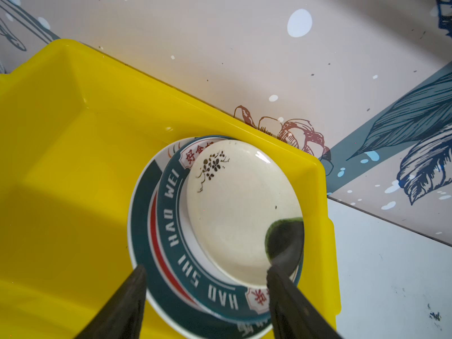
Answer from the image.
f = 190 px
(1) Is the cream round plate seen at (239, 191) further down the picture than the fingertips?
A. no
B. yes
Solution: A. no
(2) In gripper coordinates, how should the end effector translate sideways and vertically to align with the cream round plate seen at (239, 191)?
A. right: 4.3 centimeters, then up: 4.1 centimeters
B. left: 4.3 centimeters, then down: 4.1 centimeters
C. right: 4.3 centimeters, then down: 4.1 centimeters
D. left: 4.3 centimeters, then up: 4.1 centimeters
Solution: C. right: 4.3 centimeters, then down: 4.1 centimeters
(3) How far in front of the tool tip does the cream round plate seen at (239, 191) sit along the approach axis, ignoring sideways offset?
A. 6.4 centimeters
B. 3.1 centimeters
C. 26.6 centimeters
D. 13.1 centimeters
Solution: D. 13.1 centimeters
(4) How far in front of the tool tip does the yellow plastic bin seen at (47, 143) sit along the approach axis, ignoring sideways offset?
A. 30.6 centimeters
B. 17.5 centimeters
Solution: B. 17.5 centimeters
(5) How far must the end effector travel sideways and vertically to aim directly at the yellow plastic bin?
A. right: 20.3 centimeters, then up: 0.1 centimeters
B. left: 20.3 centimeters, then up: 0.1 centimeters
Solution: B. left: 20.3 centimeters, then up: 0.1 centimeters
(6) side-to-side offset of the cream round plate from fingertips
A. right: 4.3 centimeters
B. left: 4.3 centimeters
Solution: A. right: 4.3 centimeters
